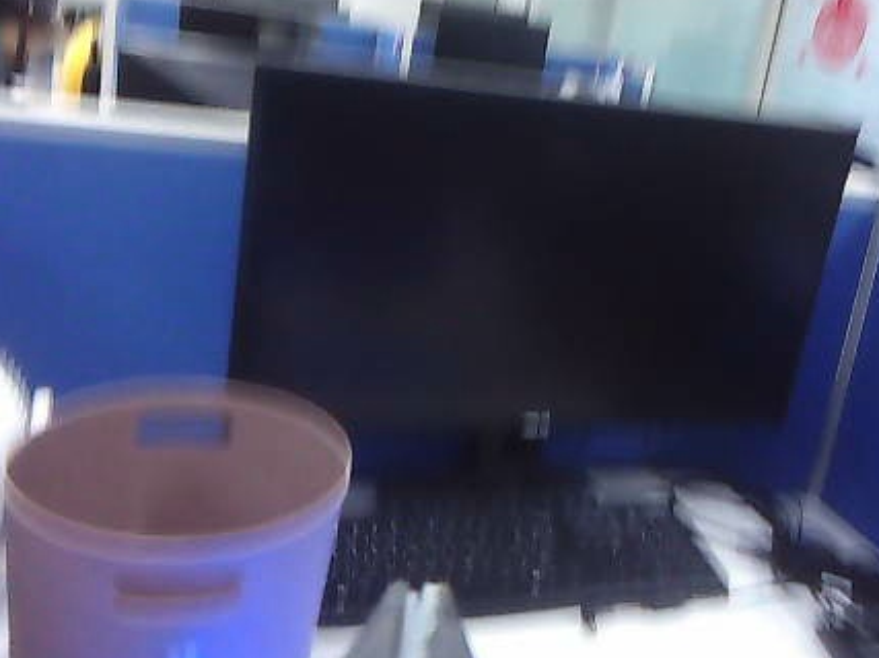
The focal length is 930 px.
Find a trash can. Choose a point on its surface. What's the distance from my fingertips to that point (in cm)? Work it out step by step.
Where the fingertips would meet: pixel (418, 596), depth: about 9.5 cm
Trash can: pixel (173, 552), depth: about 48.8 cm
Ahead = object depth - fingertip depth = 48.8 - 9.5 = 39.3 cm
Right of the fingertips: about -16.5 cm
Down from the fingertips: about 13.4 cm
Total distance = sqrt(ahead^2 + right^2 + down^2) = sqrt(39.3^2 + (-16.5)^2 + 13.4^2) = 44.7 cm
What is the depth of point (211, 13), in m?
2.146
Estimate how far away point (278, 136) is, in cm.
78.7
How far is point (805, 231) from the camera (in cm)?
100.1
